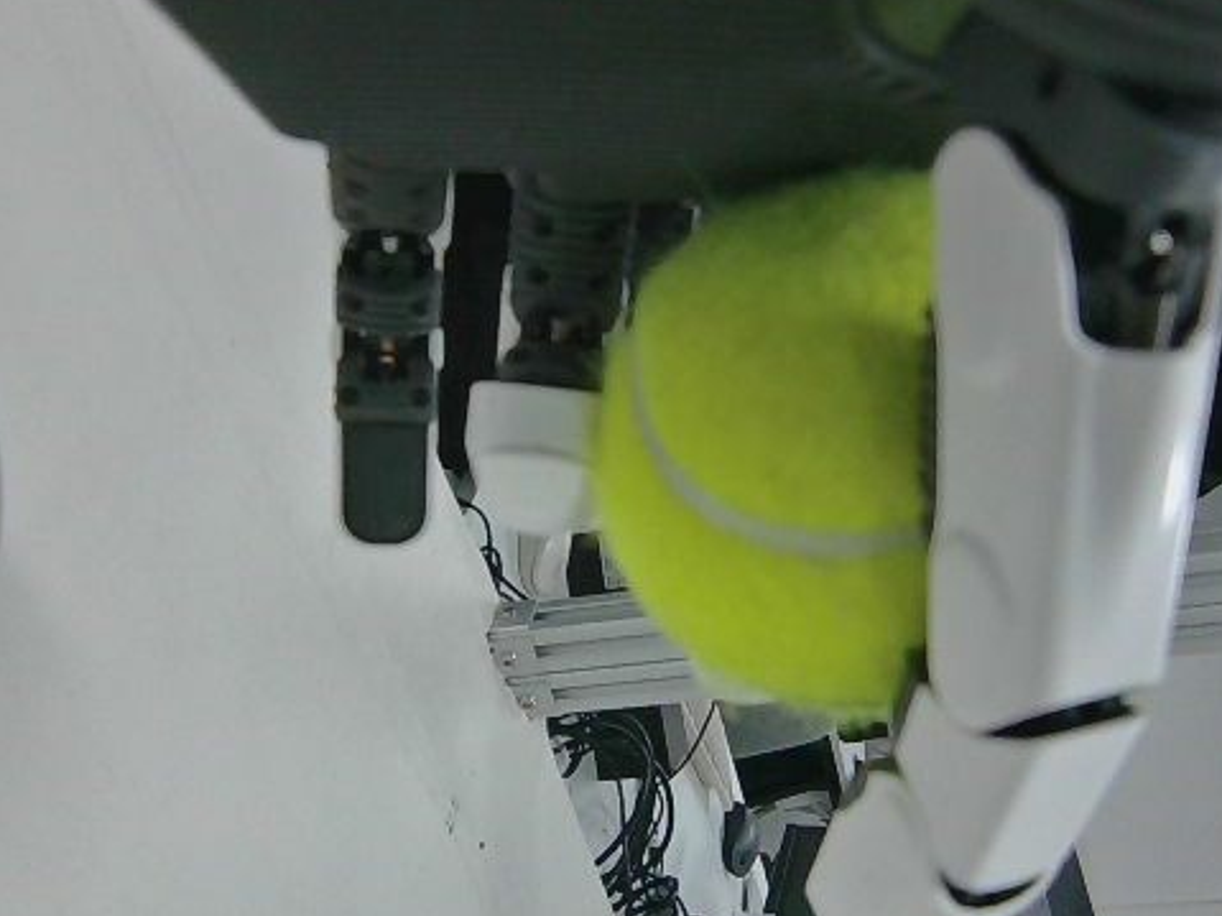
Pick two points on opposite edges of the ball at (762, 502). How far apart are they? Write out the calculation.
True span ≈ 4.7 cm
Edges: (762, 197), (762, 690)
Span in the image = 690 - 197 = 493 px
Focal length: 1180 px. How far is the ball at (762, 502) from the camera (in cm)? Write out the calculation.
Distance = focal length * true span / span in the image = 1180 * 4.7 / 493 = 11.2 cm
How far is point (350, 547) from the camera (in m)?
0.528
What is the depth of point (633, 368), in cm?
11.4
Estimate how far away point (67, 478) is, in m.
0.365
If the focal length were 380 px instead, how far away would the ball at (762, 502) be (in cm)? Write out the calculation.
Distance = focal length * true span / span in the image = 380 * 4.7 / 493 = 3.6 cm
